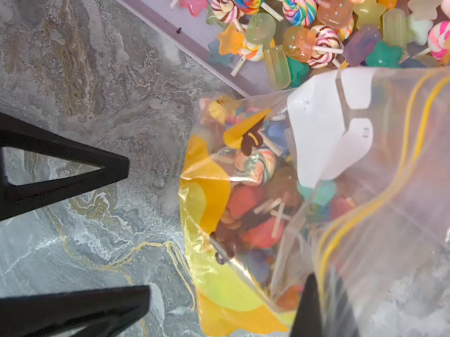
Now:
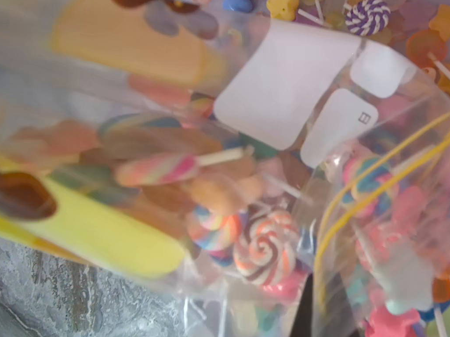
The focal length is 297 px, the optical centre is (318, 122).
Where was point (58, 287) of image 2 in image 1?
[43, 76]
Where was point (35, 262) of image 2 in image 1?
[8, 53]
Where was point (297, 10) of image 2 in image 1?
out of view
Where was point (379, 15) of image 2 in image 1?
out of view
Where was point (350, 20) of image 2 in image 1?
out of view
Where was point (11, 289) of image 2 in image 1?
out of view
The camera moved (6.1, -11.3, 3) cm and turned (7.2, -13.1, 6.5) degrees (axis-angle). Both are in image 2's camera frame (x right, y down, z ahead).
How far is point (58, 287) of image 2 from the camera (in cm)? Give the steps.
Match in image 1: (43, 76)
Lens distortion: small, but non-square pixels can throw off triangulation
Estimated depth ~ 25.6 cm
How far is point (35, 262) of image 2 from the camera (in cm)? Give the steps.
Match in image 1: (8, 53)
Lens distortion: small, but non-square pixels can throw off triangulation
Estimated depth ~ 27.1 cm
